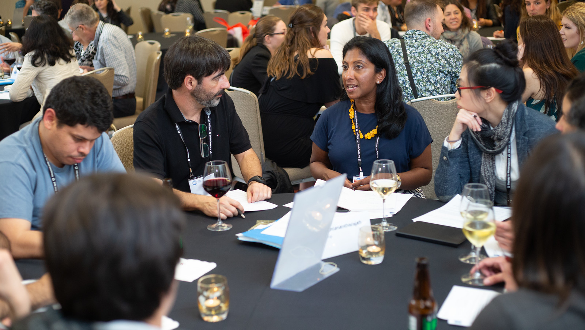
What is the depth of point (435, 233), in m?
1.529
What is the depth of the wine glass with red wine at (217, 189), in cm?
170.3
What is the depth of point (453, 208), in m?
1.672
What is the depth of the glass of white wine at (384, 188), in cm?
165.7
